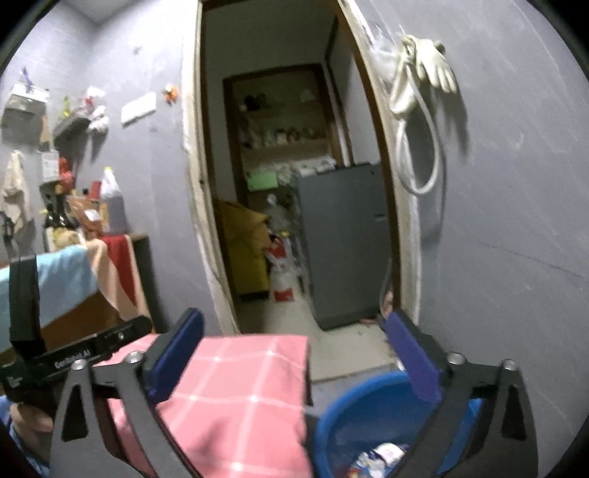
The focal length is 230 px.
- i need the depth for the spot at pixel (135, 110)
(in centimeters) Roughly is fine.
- 61 cm
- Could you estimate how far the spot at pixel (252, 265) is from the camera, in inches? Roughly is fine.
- 67 in
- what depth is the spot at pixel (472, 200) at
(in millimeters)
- 496 mm
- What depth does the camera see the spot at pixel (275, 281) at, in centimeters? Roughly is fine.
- 170 cm
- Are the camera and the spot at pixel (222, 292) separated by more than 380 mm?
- yes
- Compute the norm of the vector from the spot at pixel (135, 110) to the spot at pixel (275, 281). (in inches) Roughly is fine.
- 57 in
